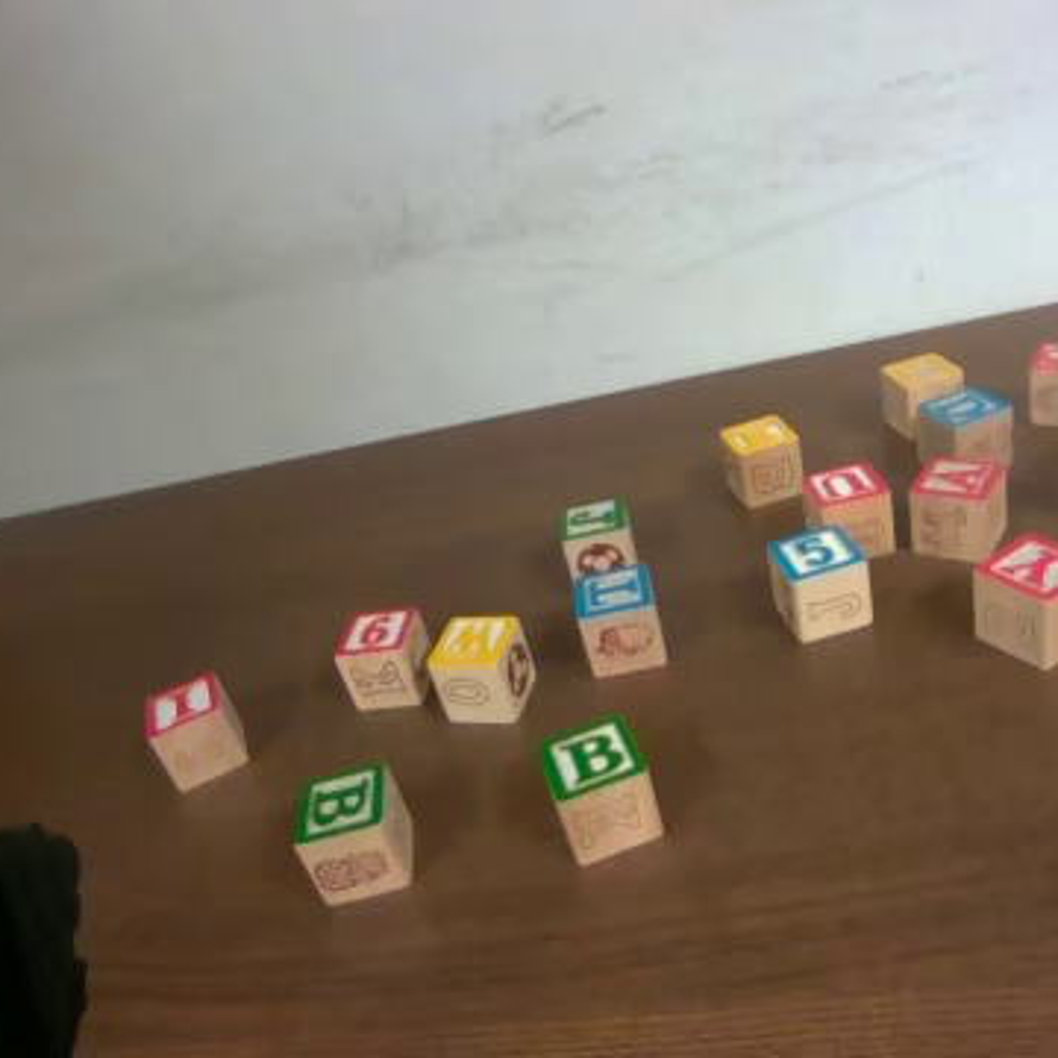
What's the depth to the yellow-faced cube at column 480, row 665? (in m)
About 0.363 meters.
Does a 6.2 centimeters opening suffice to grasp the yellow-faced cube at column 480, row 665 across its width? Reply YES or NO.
YES.
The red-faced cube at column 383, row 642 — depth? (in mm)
391 millimeters from the camera.
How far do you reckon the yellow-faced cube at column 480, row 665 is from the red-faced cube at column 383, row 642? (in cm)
Around 5.1 centimeters, point to point.
